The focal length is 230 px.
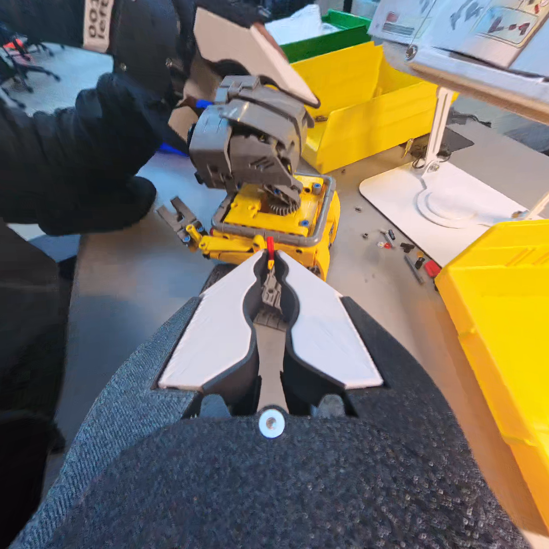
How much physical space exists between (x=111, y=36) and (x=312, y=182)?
18.7 centimetres

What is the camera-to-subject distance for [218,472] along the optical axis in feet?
0.145

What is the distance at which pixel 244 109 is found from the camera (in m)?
0.139

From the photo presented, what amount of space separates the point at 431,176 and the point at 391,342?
1.307 ft

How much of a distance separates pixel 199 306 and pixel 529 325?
323 millimetres

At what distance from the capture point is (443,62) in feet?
0.695

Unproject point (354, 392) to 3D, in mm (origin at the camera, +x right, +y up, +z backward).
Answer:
(22, -32, -62)

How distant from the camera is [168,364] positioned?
2.69 inches

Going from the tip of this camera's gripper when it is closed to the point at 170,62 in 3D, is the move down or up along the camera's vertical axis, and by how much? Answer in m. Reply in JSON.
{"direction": "up", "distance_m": 0.143}

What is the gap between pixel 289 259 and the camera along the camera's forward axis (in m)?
0.122

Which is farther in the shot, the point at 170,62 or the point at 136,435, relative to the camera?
the point at 170,62

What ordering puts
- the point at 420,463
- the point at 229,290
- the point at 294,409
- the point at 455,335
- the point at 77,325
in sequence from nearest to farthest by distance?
the point at 420,463
the point at 229,290
the point at 294,409
the point at 455,335
the point at 77,325

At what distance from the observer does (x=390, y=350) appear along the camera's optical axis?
0.073 metres

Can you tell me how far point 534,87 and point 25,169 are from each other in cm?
51.9

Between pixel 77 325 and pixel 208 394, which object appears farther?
pixel 77 325

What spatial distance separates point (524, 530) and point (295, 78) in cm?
35.4

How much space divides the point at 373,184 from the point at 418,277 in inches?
7.05

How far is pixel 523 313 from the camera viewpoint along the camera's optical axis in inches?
9.47

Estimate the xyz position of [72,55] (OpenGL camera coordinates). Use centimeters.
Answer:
(-316.0, 342.3, -359.8)

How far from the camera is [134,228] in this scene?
36.7 centimetres

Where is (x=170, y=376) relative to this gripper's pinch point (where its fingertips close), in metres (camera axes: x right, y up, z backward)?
(-0.029, -0.043, 0.088)

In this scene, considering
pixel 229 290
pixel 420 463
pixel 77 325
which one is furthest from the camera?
pixel 77 325

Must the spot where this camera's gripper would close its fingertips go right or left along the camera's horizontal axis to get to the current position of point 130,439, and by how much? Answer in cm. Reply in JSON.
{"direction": "left", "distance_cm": 3.3}

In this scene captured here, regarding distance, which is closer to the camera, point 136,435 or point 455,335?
point 136,435

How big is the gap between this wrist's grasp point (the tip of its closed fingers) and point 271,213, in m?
0.061

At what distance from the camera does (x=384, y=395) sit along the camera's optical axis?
0.061 m

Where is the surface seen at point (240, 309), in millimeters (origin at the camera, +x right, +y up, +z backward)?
(-13, -14, -88)
